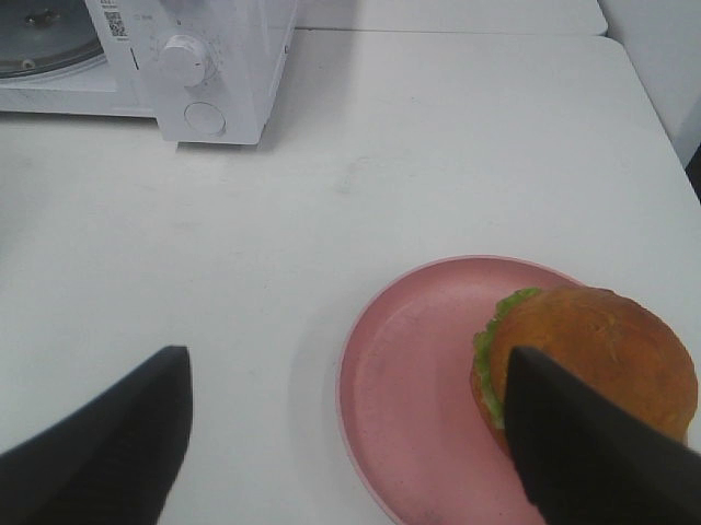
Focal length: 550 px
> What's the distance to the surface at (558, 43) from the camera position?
667 mm.
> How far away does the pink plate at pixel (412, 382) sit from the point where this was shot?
368 mm.
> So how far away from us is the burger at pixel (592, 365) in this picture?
277 mm.
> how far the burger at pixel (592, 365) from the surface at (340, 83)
436 mm.
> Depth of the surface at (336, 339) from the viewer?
400 mm.
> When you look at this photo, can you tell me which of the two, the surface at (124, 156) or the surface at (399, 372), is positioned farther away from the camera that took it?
The surface at (124, 156).
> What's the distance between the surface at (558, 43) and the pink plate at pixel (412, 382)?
496 mm.
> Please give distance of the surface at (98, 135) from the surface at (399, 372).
396 mm.
